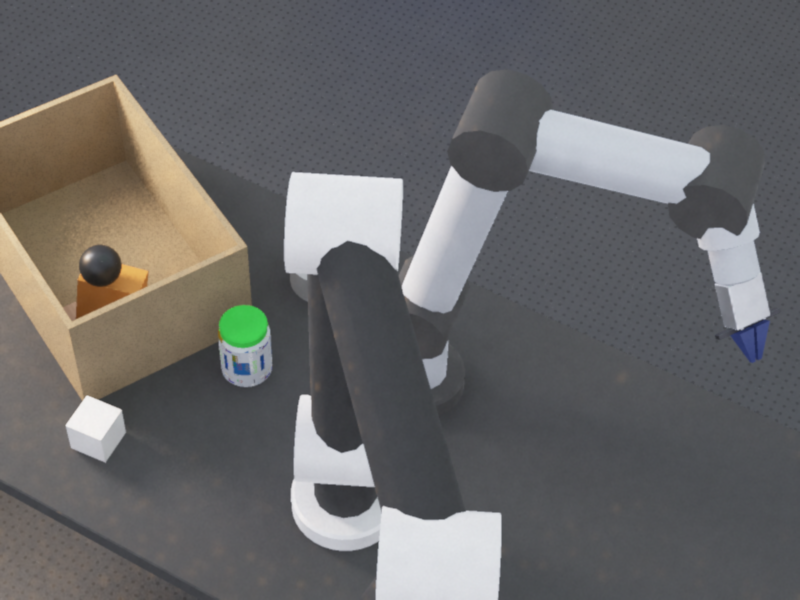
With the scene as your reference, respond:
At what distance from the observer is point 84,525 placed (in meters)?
2.148

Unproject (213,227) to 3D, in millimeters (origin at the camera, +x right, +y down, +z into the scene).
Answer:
(-254, -99, 2286)

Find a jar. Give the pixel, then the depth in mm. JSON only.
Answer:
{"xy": [245, 346], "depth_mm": 2213}

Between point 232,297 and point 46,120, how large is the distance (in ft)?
1.272

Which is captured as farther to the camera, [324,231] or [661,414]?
[661,414]

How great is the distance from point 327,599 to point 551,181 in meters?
1.544

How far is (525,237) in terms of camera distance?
3351 mm

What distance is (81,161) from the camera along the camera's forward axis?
2.485 m

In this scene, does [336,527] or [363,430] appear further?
[336,527]

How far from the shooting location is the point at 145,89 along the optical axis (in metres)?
3.587

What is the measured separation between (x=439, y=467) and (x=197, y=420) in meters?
0.688

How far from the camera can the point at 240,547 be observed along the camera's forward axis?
2132 millimetres

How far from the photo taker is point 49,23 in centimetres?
370.9

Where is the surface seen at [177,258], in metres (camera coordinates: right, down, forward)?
(-0.321, -0.060, 2.421)

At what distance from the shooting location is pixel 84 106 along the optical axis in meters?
2.410

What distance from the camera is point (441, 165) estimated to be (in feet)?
11.378

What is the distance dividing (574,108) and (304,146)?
0.584 meters

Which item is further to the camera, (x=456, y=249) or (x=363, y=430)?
(x=456, y=249)
